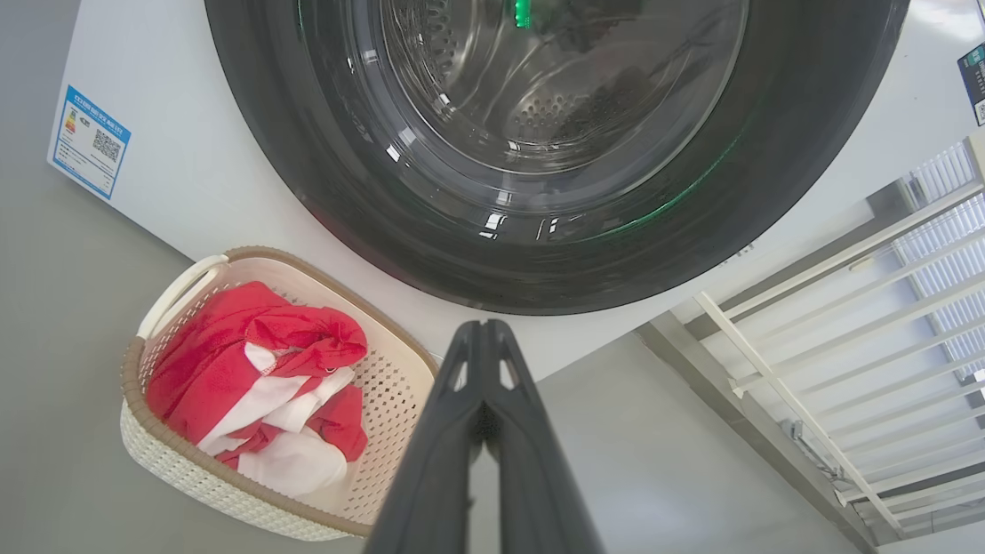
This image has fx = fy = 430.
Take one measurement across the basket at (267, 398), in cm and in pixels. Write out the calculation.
Actual size ≈ 25.3 cm
Opposite edges: (216, 509), (325, 274)
Size in the image = √((325 − 216)² + (509 − 274)²) = 259 px
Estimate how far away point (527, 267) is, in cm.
42.6
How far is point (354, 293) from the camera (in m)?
0.519
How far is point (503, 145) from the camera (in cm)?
42.1
